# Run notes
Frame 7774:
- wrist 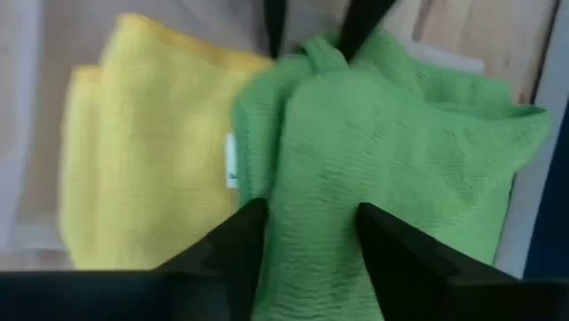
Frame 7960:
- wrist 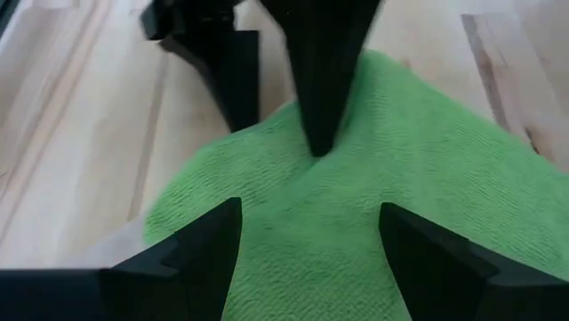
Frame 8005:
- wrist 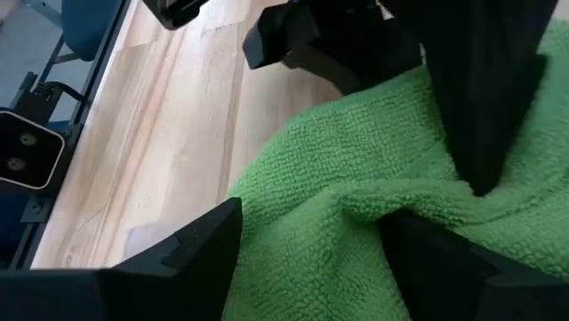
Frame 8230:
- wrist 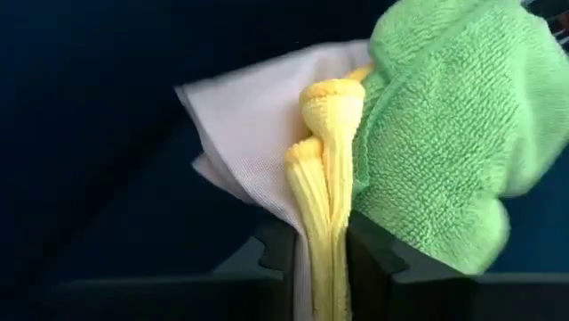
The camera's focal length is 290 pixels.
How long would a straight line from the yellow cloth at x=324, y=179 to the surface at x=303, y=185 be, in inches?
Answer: 0.3 inches
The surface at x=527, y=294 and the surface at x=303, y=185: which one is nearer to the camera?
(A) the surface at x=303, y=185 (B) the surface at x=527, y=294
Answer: (B)
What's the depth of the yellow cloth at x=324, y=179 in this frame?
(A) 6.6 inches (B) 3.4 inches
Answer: (B)
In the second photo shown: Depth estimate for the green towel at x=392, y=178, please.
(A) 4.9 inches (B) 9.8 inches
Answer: (A)
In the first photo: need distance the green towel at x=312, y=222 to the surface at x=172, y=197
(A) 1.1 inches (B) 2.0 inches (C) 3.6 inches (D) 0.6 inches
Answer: (B)
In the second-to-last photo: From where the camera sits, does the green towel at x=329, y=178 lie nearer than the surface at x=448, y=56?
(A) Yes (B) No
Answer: (B)
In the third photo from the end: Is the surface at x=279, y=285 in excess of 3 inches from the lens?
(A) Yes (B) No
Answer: (A)
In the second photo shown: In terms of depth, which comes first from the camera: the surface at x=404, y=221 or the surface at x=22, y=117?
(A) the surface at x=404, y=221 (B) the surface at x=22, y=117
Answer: (A)
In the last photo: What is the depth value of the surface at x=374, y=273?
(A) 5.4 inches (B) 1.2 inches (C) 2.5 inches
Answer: (C)
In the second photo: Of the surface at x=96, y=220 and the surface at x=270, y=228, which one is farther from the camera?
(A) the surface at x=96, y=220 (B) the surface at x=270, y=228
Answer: (A)
